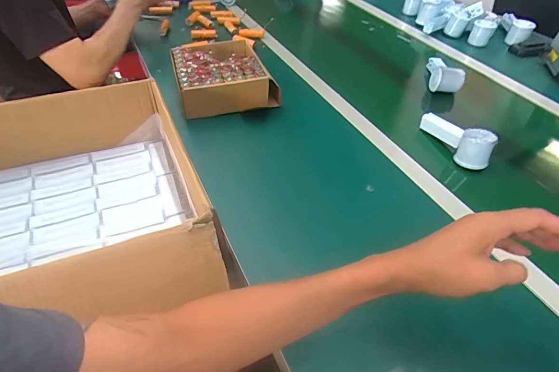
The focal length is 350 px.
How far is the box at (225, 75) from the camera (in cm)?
80.5
